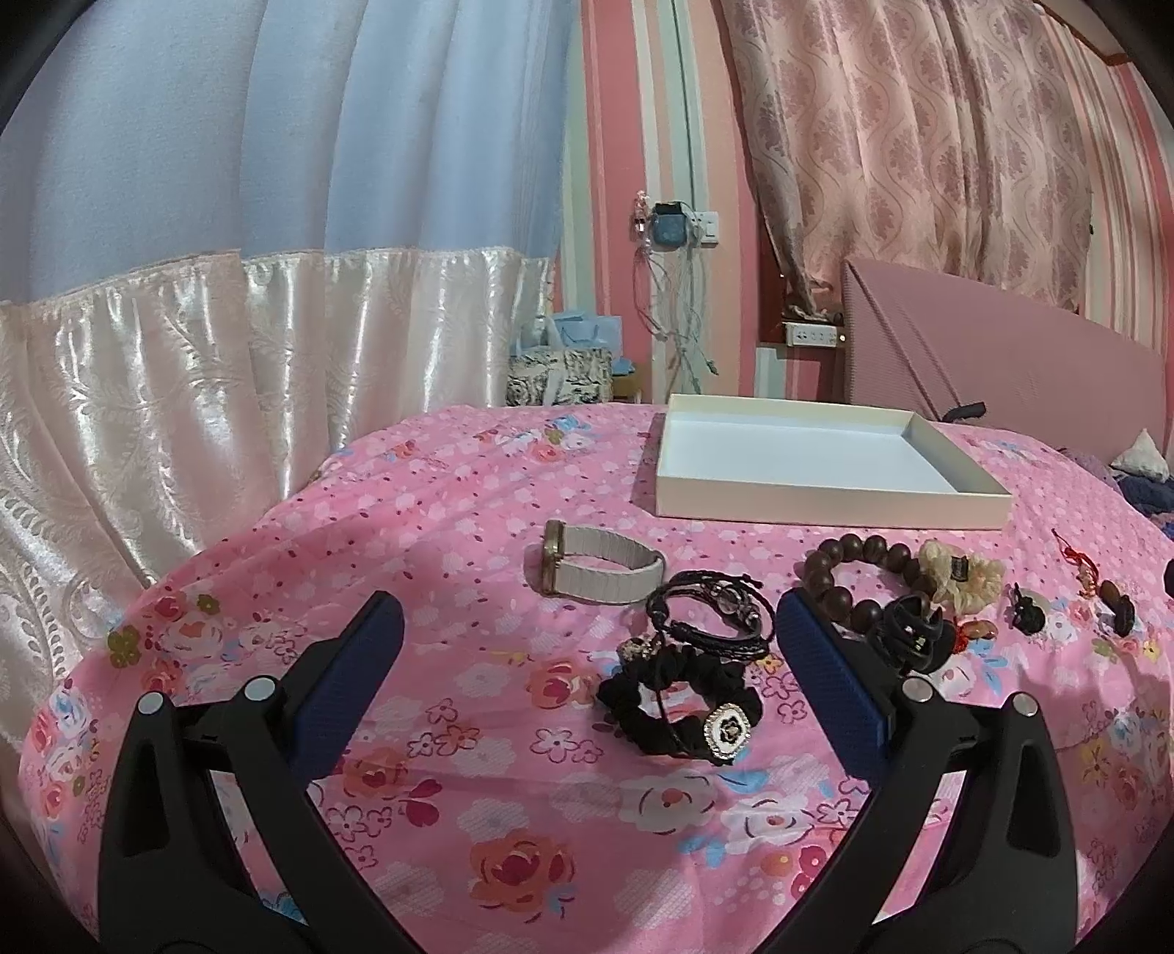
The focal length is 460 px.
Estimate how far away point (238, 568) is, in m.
0.24
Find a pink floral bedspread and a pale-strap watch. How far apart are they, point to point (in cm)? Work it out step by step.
Pink floral bedspread: pixel (486, 800), depth ≈ 13.7 cm
Pale-strap watch: pixel (617, 588), depth ≈ 24.6 cm
Difference in the image plane ≈ 8.2 cm
Depth difference = 24.6 − 13.7 = 10.9 cm
Distance = √(difference in the image plane² + depth difference²) = √(8.2² + 10.9²) = 13.6 cm
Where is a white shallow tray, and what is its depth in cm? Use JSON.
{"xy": [735, 459], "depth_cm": 43.5}
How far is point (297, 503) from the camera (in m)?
0.36
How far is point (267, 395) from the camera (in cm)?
35.6
